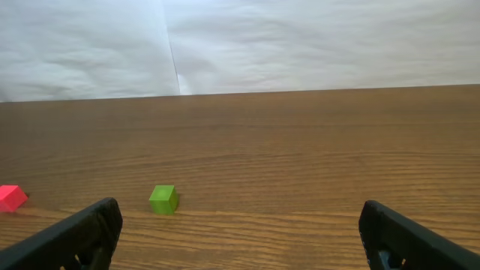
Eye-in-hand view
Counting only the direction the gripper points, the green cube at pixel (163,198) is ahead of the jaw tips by 141 millimeters.
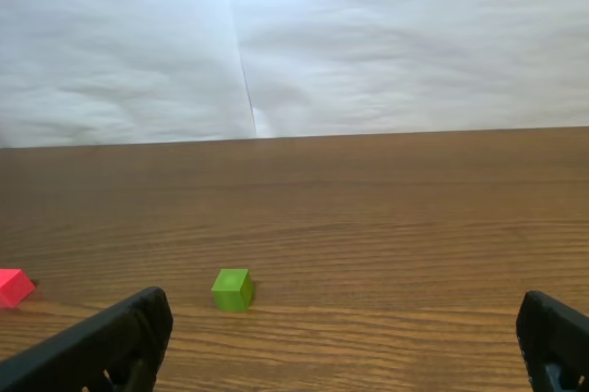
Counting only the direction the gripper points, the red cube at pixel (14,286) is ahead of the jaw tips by 150 millimeters.
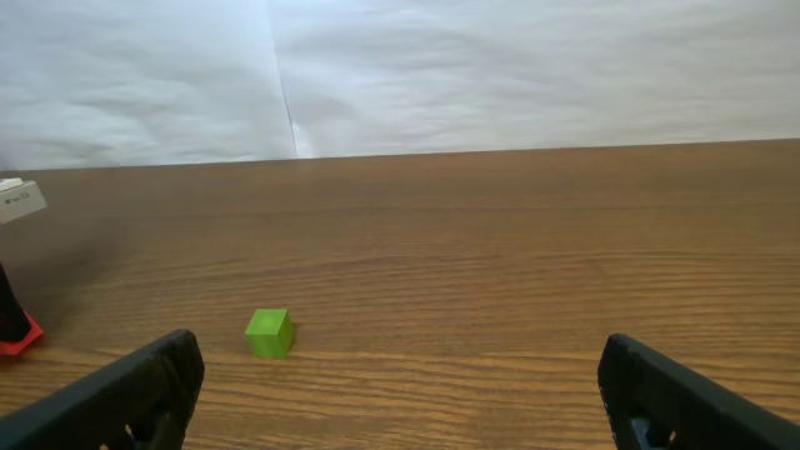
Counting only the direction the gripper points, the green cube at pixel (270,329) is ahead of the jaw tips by 142 millimeters.
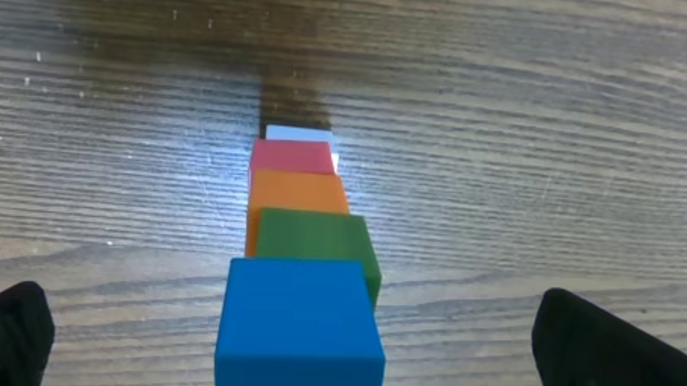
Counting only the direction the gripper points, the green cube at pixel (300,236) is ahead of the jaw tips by 21 millimeters.
